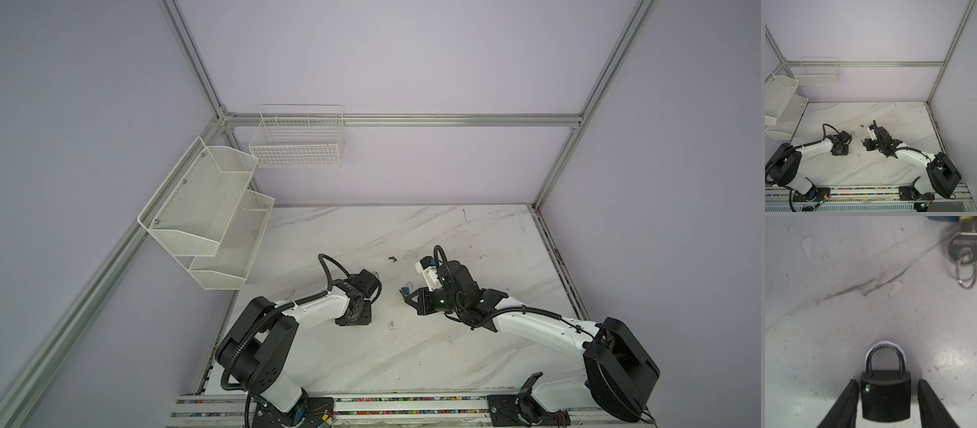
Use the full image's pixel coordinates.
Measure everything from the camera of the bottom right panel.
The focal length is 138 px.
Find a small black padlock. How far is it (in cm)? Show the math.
Location: (885, 398)
Endpoints: (860, 381), (911, 381)
Span in pixels = 911 - 860 = 51 px
Real span ≈ 3.2 cm
Depth = focal length · real span / span in pixels = 138 · 3.2 / 51 = 8.7 cm
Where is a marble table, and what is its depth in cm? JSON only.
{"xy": [782, 316], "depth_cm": 8.9}
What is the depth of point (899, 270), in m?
0.08
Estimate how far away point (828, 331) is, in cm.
9.0
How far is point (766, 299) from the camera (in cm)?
8.6
